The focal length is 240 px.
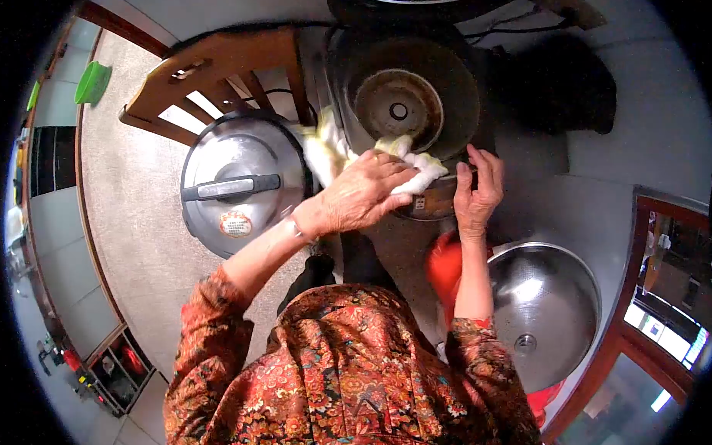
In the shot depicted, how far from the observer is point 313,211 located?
28.9 cm

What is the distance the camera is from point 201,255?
4.179 feet

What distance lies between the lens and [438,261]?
114.4cm

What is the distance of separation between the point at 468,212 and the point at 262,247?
28.2 centimetres

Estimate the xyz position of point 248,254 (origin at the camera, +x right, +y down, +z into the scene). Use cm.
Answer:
(-13.6, 3.9, 27.7)

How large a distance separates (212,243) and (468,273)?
0.578m

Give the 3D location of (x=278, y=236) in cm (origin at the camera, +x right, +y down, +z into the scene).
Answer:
(-9.7, 1.7, 28.4)

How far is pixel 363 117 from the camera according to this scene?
44.1 centimetres

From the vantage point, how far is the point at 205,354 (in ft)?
0.608

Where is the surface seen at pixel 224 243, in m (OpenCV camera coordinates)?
(-0.326, 0.051, 0.519)

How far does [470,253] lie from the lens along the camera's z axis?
1.113ft

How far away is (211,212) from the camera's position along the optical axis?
490 millimetres

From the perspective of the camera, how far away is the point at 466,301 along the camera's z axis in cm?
34.7

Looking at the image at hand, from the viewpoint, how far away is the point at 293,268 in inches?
51.70
